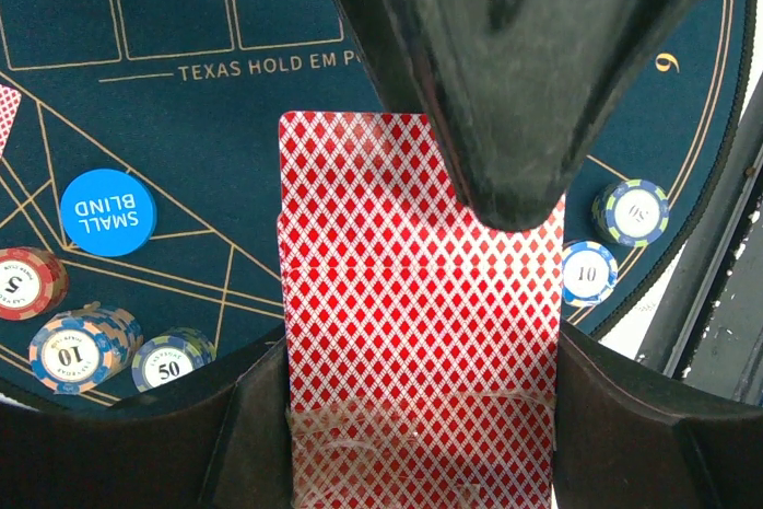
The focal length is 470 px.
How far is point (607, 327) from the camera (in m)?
0.307
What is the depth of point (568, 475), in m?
0.105
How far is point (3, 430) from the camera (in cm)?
3.9
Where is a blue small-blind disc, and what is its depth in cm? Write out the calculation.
Location: (107, 211)
Edge pixels: (60, 212), (155, 212)
Apparent size = 155 - 60 = 95 px
Actual size ≈ 5.2 cm
Distance from the camera = focal length · actual size / apparent size = 470 · 5.2 / 95 = 25.7 cm
